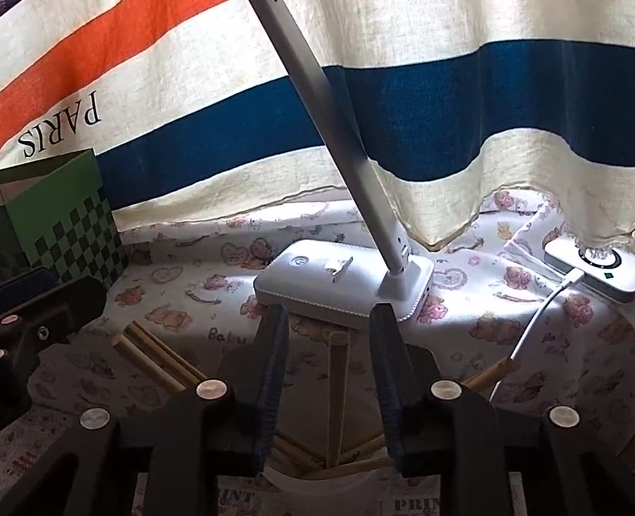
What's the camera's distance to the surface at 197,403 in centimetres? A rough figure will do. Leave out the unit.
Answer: 8
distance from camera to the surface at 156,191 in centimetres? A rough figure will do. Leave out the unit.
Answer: 37
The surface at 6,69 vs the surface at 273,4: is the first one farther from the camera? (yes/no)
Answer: yes
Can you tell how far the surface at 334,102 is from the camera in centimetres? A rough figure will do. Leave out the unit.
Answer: 24
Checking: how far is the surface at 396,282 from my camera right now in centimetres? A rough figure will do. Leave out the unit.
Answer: 27
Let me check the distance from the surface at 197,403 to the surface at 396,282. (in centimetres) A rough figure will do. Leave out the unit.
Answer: 21
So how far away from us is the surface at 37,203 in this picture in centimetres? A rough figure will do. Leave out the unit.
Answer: 25
